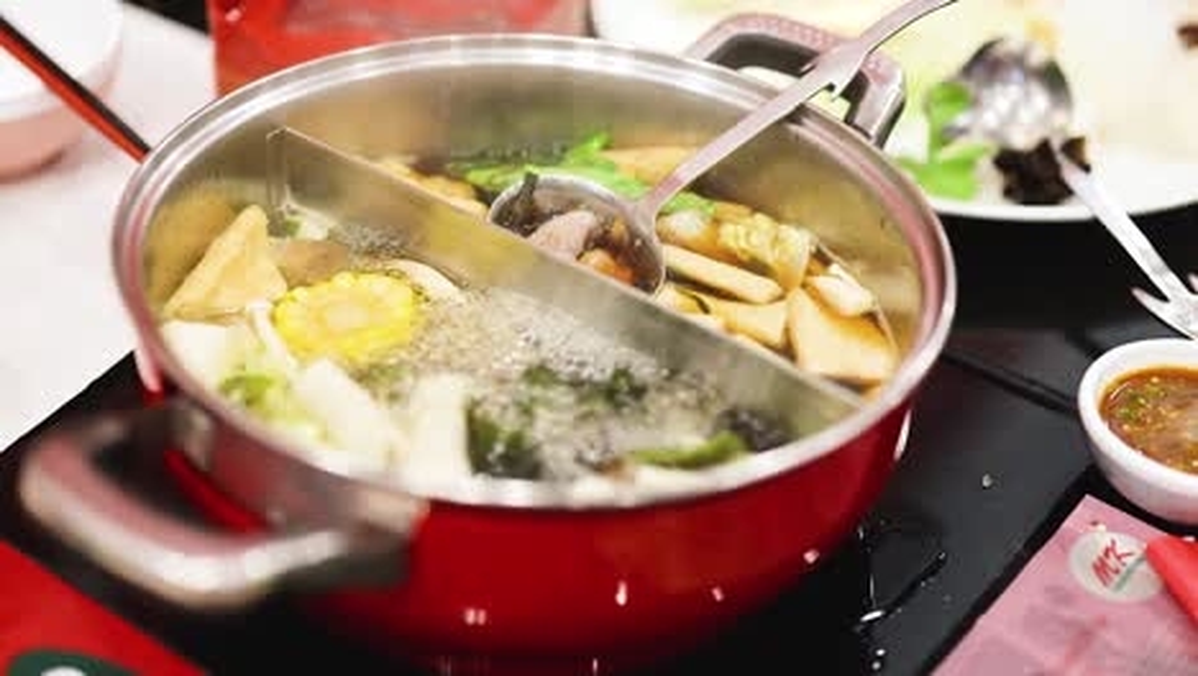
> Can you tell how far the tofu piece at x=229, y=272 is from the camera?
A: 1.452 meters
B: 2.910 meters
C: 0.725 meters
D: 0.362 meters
C
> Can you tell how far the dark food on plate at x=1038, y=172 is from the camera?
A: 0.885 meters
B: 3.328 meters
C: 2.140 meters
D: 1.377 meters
A
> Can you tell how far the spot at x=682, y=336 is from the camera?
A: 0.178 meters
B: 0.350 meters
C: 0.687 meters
C
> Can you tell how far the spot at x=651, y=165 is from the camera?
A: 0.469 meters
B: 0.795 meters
B
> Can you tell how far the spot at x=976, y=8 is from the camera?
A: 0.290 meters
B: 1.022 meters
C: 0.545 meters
B
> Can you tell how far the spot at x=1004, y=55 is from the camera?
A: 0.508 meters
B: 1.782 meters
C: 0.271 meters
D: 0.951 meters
D
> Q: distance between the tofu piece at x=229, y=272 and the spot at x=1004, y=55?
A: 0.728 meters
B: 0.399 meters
B
